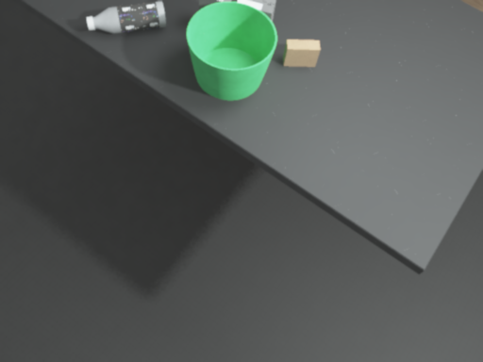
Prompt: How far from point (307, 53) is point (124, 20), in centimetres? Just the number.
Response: 42.8

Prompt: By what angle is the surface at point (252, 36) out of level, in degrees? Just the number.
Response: 81

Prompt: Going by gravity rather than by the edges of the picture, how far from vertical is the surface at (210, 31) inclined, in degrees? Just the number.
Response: 8

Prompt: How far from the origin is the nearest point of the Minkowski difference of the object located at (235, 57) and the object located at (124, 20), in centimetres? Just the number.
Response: 10.8

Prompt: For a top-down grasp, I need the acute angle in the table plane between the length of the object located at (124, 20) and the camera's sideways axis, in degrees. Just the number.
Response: 14

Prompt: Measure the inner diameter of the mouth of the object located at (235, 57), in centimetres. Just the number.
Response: 18.5

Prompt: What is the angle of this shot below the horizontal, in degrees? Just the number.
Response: 63

